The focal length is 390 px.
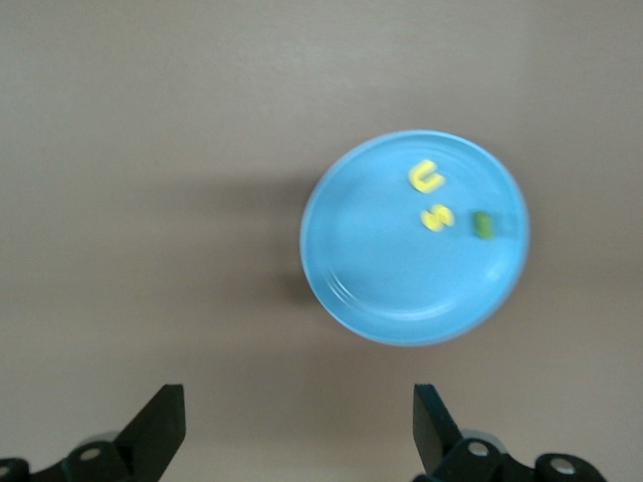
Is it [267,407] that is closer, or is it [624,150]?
[624,150]

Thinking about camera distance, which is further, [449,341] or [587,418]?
[587,418]

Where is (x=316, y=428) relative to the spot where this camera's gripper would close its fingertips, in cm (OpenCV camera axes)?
(0.2, 13.8, 26.0)

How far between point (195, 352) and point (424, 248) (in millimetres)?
251

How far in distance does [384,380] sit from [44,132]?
393mm

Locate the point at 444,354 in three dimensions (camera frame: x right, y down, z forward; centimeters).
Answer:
(12.3, 11.2, 39.8)

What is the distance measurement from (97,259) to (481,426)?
0.433m

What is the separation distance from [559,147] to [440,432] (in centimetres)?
31.3

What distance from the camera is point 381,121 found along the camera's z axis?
33.0 cm

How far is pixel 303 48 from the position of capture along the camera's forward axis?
31.3 cm

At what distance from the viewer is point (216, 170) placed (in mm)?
342

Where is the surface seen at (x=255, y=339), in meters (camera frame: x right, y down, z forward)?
(-0.069, 0.095, 0.392)

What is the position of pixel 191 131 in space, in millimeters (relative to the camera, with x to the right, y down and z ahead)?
(-114, -98, 332)

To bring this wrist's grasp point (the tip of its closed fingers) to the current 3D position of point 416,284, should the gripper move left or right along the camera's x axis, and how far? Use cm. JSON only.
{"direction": "right", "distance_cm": 9.7}

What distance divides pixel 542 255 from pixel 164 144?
0.359 m

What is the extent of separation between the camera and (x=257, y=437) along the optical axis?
42.8 cm

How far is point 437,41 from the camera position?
1.022 feet

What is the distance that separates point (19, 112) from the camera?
1.073 feet

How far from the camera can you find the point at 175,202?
350mm

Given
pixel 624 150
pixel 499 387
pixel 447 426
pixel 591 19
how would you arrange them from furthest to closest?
pixel 499 387 → pixel 624 150 → pixel 591 19 → pixel 447 426

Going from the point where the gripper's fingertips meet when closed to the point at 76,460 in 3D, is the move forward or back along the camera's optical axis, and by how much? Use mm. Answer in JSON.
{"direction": "back", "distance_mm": 64}

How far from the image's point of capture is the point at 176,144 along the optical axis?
33.5 centimetres

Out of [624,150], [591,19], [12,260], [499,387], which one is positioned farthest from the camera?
[499,387]

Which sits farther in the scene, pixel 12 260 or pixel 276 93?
pixel 12 260

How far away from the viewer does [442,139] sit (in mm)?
314

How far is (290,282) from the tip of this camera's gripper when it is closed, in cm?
21.2

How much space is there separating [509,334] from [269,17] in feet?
1.201
